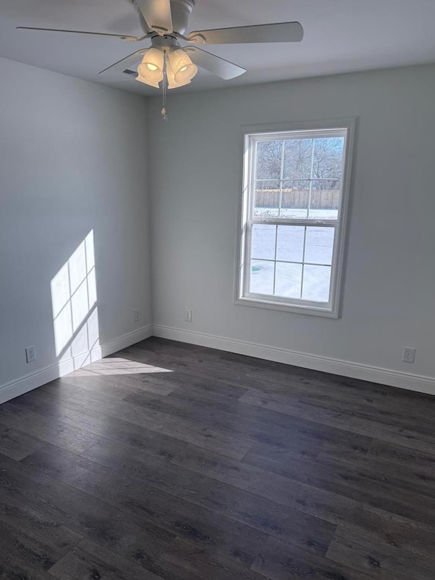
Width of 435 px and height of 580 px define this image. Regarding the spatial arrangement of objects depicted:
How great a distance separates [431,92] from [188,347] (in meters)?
3.11

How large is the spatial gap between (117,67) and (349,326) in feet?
8.89

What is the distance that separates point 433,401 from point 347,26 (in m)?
2.76

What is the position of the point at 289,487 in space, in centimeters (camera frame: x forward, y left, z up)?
(229, -41, -111)

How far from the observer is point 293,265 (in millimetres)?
3905

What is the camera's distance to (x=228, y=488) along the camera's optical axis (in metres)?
2.27

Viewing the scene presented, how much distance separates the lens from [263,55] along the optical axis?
281cm

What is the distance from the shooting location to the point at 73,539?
1908 mm

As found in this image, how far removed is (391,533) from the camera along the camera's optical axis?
2.00 m

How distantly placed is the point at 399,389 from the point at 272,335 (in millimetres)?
1215

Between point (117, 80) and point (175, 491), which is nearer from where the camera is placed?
point (175, 491)

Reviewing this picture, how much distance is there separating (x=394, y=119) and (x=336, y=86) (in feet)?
1.80

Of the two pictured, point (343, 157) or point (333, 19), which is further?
point (343, 157)

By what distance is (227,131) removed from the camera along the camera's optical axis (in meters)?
3.86

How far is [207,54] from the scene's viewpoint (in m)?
2.09

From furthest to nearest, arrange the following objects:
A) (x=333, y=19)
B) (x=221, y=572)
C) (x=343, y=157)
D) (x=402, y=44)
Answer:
(x=343, y=157) → (x=402, y=44) → (x=333, y=19) → (x=221, y=572)

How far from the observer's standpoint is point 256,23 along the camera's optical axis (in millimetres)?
2267

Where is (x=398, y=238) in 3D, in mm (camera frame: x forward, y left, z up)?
(3325, -1462, 418)

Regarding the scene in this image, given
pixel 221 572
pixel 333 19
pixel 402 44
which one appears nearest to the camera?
pixel 221 572

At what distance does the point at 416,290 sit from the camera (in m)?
3.33

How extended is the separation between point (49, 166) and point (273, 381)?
2610 millimetres

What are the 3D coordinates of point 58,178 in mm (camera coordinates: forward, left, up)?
(3374, 1321, 927)

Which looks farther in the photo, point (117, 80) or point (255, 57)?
point (117, 80)
